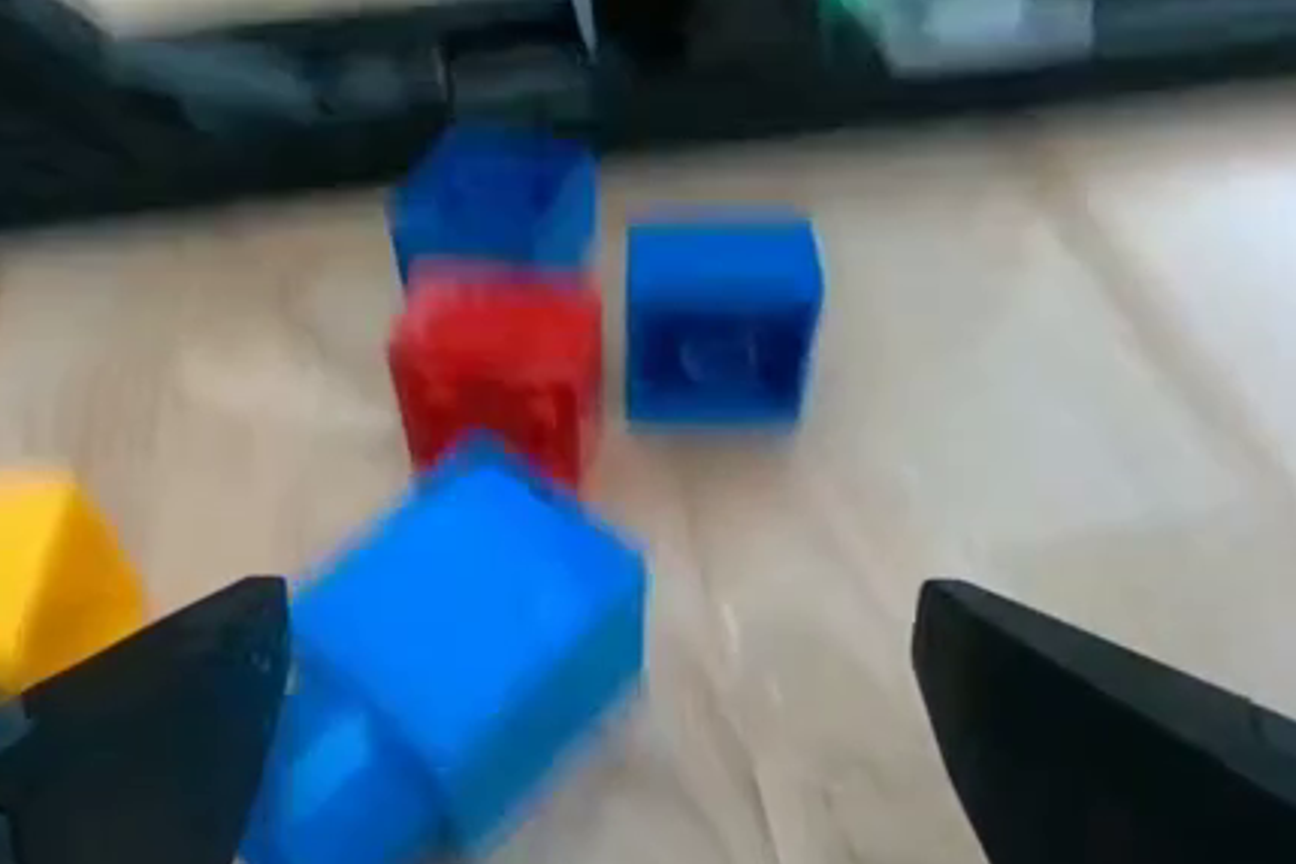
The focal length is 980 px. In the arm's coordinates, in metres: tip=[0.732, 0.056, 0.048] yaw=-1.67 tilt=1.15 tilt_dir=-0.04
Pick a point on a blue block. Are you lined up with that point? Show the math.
Blue block: at (466, 626)
Spot straight below the gripper: (613, 689)
Offset right in the picture ≈ -0.016 m
Offset up in the picture ≈ 0.003 m
Picture right, in the arm's axes = (cos(yaw), sin(yaw)) = (cos(-1.67), sin(-1.67)) = (-0.099, -0.995)
Picture up, in the arm's axes = (-sin(yaw), cos(yaw)) = (0.995, -0.099)
Move = offset right · picture right + offset up · picture up = -0.016 · (-0.099, -0.995) + 0.003 · (0.995, -0.099) = (0.005, 0.016) m
Goal = tip + move = (0.732, 0.056) + (0.005, 0.016) = (0.737, 0.072) m
Length of the move = √(0.005² + 0.016²) = 0.017 m
Lined up (within 0.02 m)? 0.017 < 0.02, so yes
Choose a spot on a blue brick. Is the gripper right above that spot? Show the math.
Blue brick: at (493, 200)
Spot straight below the gripper: (613, 689)
Offset right in the picture ≈ -0.015 m
Offset up in the picture ≈ 0.103 m
Picture right, in the arm's axes = (cos(yaw), sin(yaw)) = (cos(-1.67), sin(-1.67)) = (-0.099, -0.995)
Picture up, in the arm's axes = (-sin(yaw), cos(yaw)) = (0.995, -0.099)
Move = offset right · picture right + offset up · picture up = -0.015 · (-0.099, -0.995) + 0.103 · (0.995, -0.099) = (0.104, 0.005) m
Goal = tip + move = (0.732, 0.056) + (0.104, 0.005) = (0.836, 0.061) m
Length of the move = √(0.104² + 0.005²) = 0.104 m
Lined up (within 0.02 m)? 0.104 ≥ 0.02, so no
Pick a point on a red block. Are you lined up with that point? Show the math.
Red block: at (493, 339)
Spot straight below the gripper: (613, 689)
Offset right in the picture ≈ -0.014 m
Offset up in the picture ≈ 0.055 m
Picture right, in the arm's axes = (cos(yaw), sin(yaw)) = (cos(-1.67), sin(-1.67)) = (-0.099, -0.995)
Picture up, in the arm's axes = (-sin(yaw), cos(yaw)) = (0.995, -0.099)
Move = offset right · picture right + offset up · picture up = -0.014 · (-0.099, -0.995) + 0.055 · (0.995, -0.099) = (0.056, 0.008) m
Goal = tip + move = (0.732, 0.056) + (0.056, 0.008) = (0.788, 0.064) m
Length of the move = √(0.056² + 0.008²) = 0.057 m
Lined up (within 0.02 m)? 0.057 ≥ 0.02, so no
